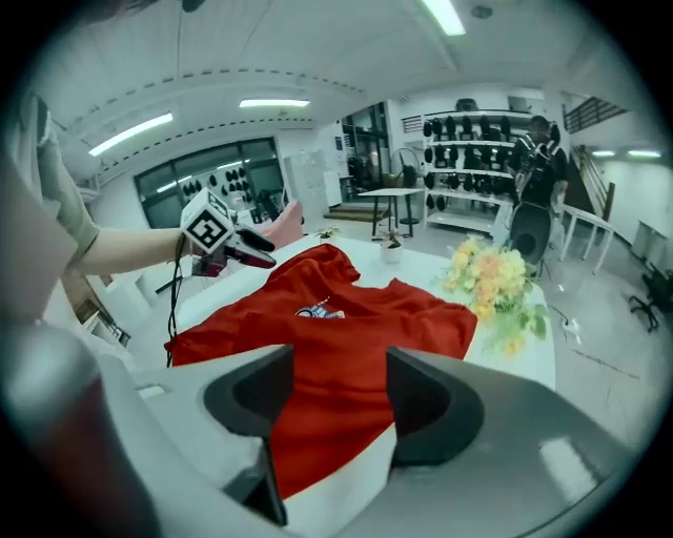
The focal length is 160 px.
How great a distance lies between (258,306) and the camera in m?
0.304

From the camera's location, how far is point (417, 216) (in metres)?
3.078

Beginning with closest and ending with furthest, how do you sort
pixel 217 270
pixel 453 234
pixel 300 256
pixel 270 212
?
1. pixel 217 270
2. pixel 300 256
3. pixel 453 234
4. pixel 270 212

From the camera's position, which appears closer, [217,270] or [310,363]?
[310,363]

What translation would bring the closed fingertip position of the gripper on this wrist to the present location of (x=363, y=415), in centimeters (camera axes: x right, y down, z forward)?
(3.8, 11.2, 3.3)

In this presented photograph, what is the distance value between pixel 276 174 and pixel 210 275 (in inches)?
182.09

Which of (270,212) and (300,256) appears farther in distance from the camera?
(270,212)

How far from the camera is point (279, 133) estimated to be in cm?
326.1

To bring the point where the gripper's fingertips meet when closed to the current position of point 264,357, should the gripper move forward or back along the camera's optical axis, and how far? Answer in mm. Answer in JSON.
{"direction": "back", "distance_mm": 34}

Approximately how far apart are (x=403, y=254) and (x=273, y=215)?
9.131ft

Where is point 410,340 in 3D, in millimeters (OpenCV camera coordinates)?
(106, 102, 201)

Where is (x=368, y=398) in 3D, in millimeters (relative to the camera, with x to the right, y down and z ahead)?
(37, 146, 147)

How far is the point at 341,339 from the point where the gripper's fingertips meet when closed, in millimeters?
113

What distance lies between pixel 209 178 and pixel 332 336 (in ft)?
14.891

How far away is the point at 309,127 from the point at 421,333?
5406mm

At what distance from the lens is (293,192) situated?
3932 millimetres

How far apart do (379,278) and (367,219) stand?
10.921 ft

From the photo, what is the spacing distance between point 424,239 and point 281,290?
8.253 feet

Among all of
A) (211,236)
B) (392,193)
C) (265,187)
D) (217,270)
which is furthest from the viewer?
(265,187)

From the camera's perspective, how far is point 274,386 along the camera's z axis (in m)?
0.073

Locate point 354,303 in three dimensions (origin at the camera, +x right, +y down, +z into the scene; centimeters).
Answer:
(3.4, 6.0, 27.3)

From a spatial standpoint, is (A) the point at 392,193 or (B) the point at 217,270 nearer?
(B) the point at 217,270

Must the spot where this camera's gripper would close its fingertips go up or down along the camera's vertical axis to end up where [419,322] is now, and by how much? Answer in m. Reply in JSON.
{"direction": "down", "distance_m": 0.027}

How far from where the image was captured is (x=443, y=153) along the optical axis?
71.98 inches

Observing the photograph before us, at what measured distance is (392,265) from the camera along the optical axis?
38.7 centimetres

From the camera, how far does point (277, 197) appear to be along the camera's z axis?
13.288ft

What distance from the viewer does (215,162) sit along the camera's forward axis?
2.789m
